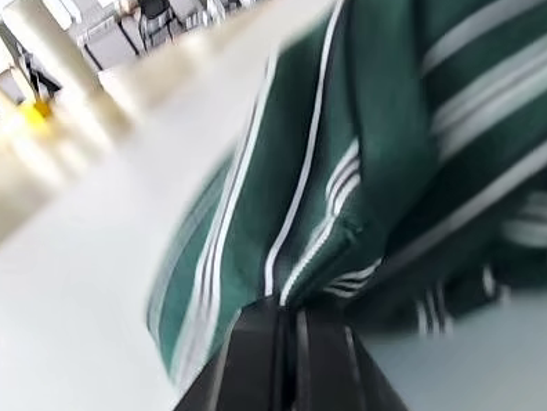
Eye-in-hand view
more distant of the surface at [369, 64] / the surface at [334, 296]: the surface at [369, 64]
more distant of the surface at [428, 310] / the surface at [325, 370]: the surface at [428, 310]
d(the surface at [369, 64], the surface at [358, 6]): 1.8 centimeters
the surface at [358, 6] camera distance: 12.1 centimeters
